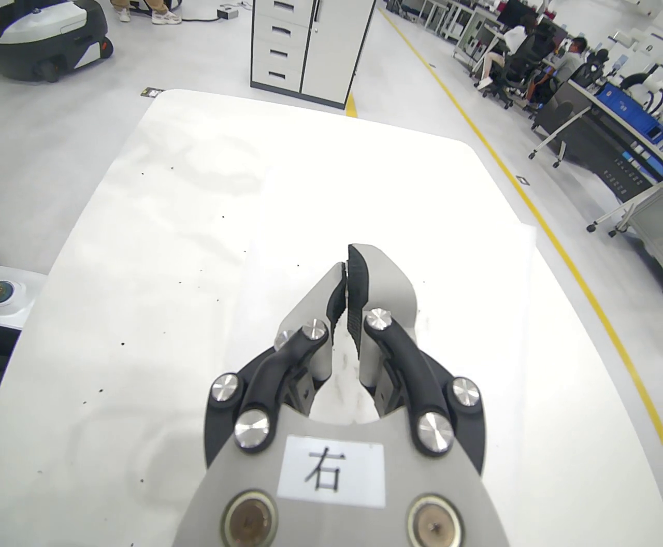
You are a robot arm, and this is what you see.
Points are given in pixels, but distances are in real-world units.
**Question:** Please estimate how far the point at (479, 351) lies from the point at (348, 40).
**Answer:** 2194mm

**Question:** how far the point at (209, 306) from the point at (275, 128)
**Answer:** 316mm

**Question:** Range to the point at (209, 306)?
**Answer:** 221mm

**Question:** what is distance of the point at (275, 128) to the camera
**Answer:** 399mm

**Question:** For the log: distance between the point at (95, 334) and the point at (250, 206)?
**Answer:** 195mm

